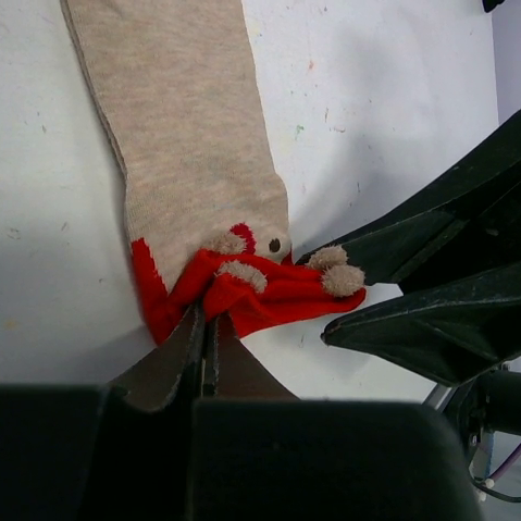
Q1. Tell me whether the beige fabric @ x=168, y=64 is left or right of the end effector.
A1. Hmm, left.

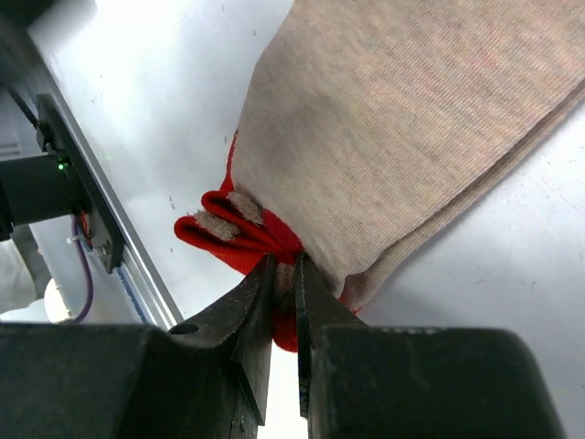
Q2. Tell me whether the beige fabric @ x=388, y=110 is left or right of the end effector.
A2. Hmm, right.

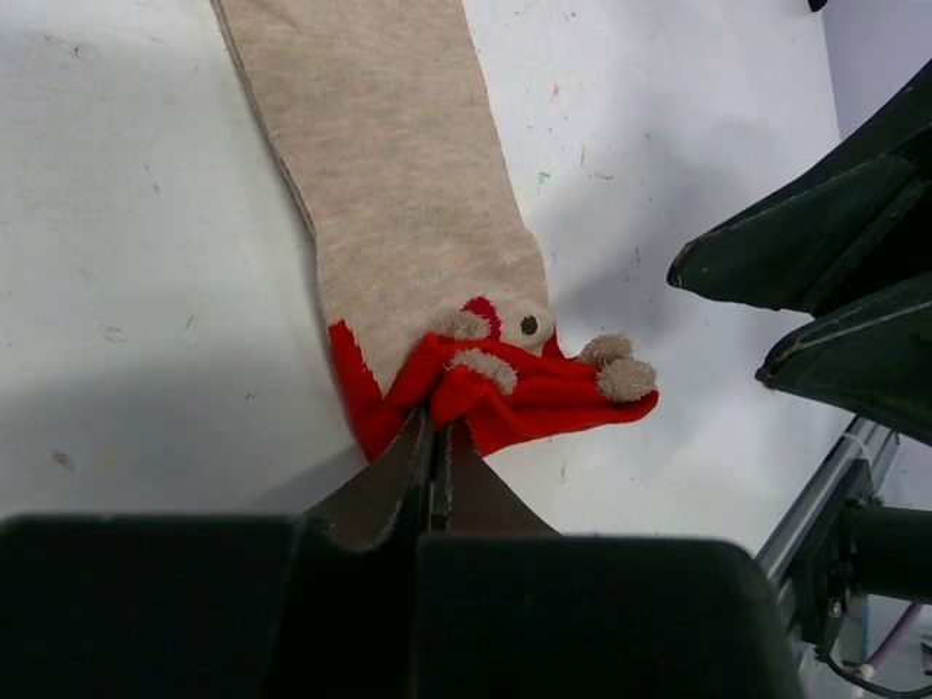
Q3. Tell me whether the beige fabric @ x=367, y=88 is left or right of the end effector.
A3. Hmm, left.

